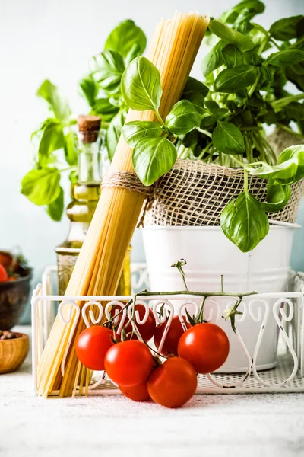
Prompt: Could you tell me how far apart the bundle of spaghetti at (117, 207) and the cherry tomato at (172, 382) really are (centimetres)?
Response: 13.3 cm

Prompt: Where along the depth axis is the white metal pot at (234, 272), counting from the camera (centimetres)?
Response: 60.4 cm

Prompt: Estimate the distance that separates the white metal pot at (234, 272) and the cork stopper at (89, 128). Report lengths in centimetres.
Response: 16.1 cm

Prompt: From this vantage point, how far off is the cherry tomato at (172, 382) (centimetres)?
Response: 52.5 cm

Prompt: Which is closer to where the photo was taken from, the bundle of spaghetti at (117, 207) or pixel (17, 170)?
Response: The bundle of spaghetti at (117, 207)

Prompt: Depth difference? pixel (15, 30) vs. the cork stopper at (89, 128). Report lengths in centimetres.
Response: 18.6 cm

